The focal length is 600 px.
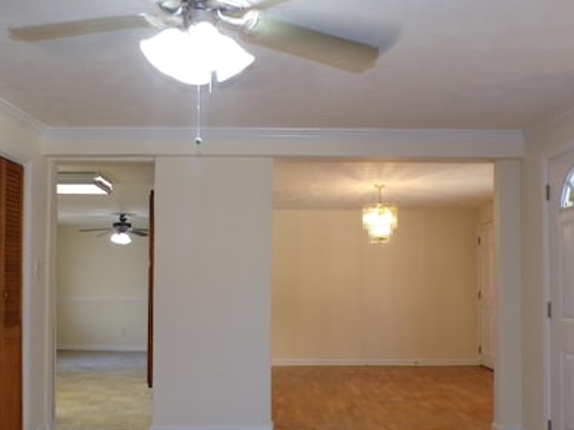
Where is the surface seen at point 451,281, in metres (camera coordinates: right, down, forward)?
(2.37, 0.96, 8.49)

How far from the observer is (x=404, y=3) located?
2374 mm

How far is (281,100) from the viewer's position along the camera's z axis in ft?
12.0

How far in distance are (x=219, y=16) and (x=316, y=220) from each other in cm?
668

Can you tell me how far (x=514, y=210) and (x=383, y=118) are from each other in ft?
4.34

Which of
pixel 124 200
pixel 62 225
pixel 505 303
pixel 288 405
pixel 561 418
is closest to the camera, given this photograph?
pixel 561 418

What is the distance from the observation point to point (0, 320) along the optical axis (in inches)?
151

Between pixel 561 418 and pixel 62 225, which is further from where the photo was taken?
pixel 62 225

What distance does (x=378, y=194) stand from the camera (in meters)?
7.27

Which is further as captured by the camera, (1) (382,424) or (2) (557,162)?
(1) (382,424)

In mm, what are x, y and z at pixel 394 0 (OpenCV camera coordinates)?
(413, -820, 2349)

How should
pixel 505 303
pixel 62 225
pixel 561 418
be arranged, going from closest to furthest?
1. pixel 561 418
2. pixel 505 303
3. pixel 62 225

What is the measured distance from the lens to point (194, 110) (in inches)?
156

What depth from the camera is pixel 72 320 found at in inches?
433

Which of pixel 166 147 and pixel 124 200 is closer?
pixel 166 147

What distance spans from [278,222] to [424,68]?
570 centimetres

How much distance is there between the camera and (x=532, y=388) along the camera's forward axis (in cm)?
416

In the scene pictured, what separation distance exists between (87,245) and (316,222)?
4.92 meters

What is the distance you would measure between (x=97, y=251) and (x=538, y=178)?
28.9ft

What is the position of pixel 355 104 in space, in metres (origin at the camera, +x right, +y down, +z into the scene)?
(0.43, -0.67, 3.73)

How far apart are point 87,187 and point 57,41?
13.1 feet

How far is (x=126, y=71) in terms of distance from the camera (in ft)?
10.4

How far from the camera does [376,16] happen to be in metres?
2.49
